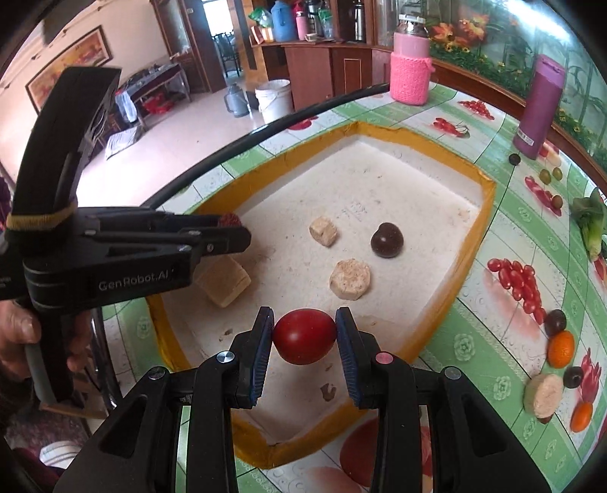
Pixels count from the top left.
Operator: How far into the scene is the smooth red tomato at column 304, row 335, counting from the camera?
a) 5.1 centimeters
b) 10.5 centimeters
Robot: b
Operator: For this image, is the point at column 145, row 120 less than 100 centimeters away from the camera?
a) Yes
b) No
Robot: b
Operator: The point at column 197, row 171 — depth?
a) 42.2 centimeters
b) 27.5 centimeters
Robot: b
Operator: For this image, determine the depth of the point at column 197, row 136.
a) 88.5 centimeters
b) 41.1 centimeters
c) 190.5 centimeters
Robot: c
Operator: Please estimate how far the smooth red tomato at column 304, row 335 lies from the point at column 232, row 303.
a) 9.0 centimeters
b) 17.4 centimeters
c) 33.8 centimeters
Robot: a
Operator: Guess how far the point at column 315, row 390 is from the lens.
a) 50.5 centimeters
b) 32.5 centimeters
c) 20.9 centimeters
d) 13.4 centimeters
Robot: d
